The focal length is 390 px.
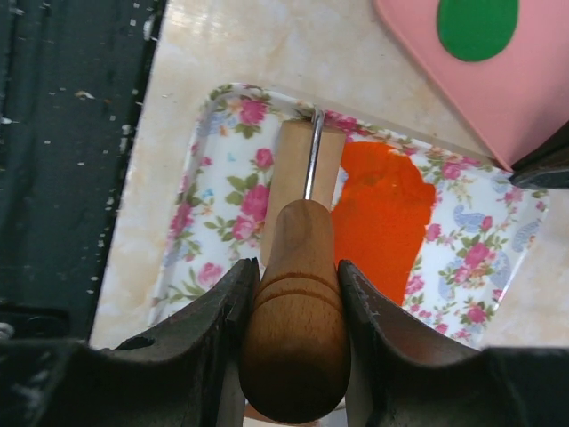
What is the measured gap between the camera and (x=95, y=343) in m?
0.276

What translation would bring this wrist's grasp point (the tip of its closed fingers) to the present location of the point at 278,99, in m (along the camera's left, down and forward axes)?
(0.008, -0.092, 0.089)

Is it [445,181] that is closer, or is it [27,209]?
[27,209]

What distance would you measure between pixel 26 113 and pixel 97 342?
0.158 metres

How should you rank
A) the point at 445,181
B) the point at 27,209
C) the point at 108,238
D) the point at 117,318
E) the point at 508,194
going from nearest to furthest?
the point at 27,209
the point at 108,238
the point at 117,318
the point at 445,181
the point at 508,194

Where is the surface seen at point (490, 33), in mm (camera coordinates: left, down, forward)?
(-143, -125, 257)

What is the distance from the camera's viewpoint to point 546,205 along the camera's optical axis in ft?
1.091

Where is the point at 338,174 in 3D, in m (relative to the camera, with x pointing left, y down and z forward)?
(-0.038, -0.027, 0.271)

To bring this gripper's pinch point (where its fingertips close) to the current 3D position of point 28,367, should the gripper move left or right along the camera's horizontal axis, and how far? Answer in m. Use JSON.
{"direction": "left", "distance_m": 0.027}

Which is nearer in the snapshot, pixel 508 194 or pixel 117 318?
pixel 117 318

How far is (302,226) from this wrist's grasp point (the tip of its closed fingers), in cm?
1.7

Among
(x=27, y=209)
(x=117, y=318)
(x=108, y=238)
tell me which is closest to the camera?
(x=27, y=209)

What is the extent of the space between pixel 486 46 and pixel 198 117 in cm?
20.4

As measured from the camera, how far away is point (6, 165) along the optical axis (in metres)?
0.221

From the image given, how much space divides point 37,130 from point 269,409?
205mm

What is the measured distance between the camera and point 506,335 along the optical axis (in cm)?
38.4

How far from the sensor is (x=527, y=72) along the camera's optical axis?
0.279 meters

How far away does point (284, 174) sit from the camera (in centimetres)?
23.8

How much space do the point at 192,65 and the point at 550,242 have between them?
354mm

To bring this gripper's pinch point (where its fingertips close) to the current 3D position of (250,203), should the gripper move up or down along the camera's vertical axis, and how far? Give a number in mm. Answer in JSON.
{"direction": "up", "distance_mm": 28}

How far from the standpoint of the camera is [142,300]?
27.2 cm

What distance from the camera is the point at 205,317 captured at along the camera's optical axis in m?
0.090

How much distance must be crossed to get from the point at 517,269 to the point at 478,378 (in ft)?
1.250

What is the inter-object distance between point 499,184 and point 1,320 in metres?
0.374

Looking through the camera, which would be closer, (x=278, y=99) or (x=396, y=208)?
(x=278, y=99)

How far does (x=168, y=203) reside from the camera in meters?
0.254

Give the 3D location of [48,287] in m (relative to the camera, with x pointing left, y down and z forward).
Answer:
(0.150, 0.047, 0.252)
